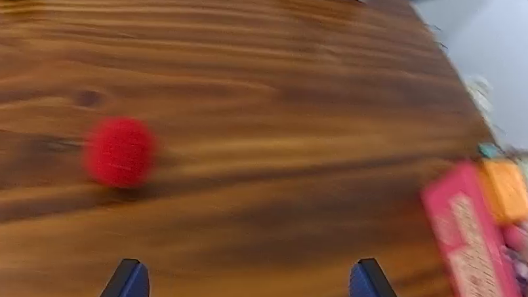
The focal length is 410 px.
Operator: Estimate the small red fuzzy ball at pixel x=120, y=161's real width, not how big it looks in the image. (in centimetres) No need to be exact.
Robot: 4 cm.
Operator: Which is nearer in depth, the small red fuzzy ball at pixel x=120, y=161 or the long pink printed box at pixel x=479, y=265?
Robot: The small red fuzzy ball.
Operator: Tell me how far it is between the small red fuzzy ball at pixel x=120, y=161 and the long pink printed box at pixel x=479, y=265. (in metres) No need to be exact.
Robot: 0.26 m.
